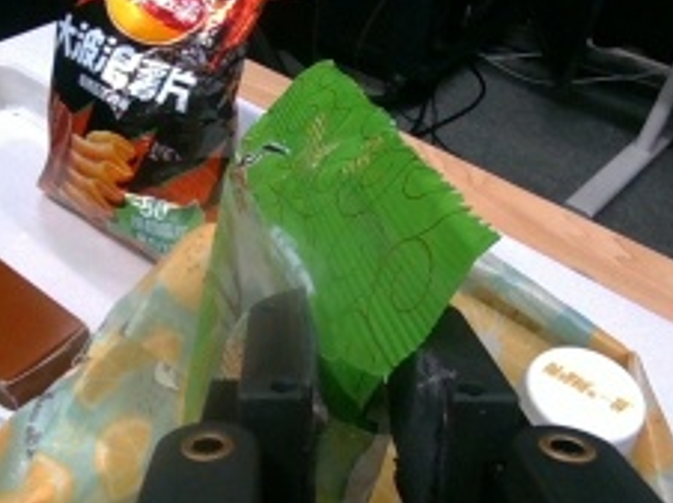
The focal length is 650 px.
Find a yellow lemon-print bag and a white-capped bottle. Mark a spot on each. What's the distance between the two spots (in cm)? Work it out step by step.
Yellow lemon-print bag: at (87, 421), depth ≈ 22.0 cm
White-capped bottle: at (588, 394), depth ≈ 15.6 cm
Offset across the image ≈ 14.1 cm
Depth offset = 22.0 - 15.6 = 6.4 cm
Straight-line distance = sqrt(offset across the image^2 + depth offset^2) = sqrt(14.1^2 + 6.4^2) = 15.5 cm
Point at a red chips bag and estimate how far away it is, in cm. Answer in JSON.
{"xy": [147, 81], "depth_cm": 34.5}
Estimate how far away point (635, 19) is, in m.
1.84
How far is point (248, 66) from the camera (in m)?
0.64
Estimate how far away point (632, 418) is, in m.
0.15
